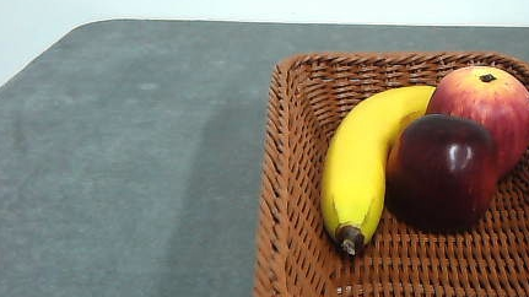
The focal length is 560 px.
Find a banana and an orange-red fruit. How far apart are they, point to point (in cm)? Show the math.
Banana: at (359, 166), depth ≈ 31.8 cm
Orange-red fruit: at (487, 103), depth ≈ 33.9 cm
Difference in the image plane ≈ 8.8 cm
Depth difference = 33.9 − 31.8 = 2.1 cm
Distance = √(difference in the image plane² + depth difference²) = √(8.8² + 2.1²) = 9.0 cm
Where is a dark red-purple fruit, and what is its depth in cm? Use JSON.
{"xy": [444, 172], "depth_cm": 30.1}
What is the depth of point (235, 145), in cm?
43.7
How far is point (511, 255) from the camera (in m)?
0.32
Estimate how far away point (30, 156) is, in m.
0.41
